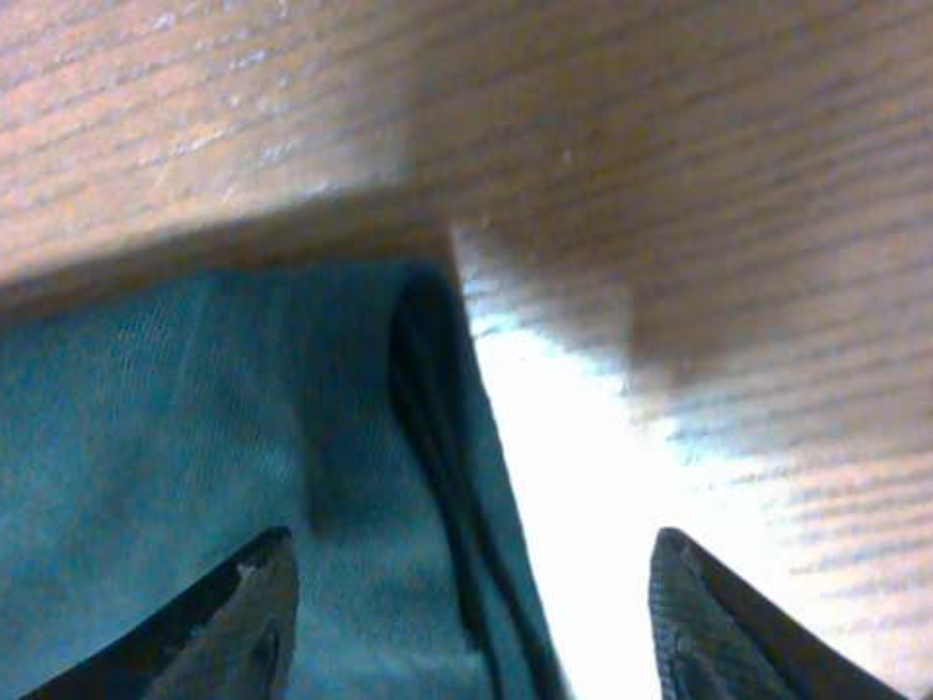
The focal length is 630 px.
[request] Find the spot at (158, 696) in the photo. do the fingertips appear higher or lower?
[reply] Higher.
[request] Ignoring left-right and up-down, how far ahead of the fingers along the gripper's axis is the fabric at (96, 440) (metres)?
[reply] Around 0.031 m.
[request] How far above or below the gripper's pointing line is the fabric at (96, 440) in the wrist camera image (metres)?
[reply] Up 0.004 m.
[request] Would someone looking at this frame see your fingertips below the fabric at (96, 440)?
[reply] Yes.
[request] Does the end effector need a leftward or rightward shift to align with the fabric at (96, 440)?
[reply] Left.
